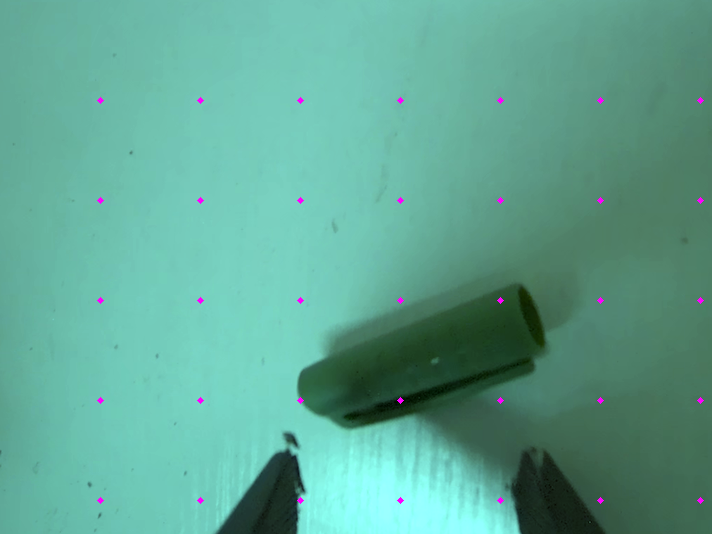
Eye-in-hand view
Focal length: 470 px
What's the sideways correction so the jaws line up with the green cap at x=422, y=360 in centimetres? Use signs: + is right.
+0.4
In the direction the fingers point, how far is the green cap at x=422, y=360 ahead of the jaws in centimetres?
1.4
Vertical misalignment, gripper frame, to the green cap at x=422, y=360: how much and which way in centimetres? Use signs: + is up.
+1.6
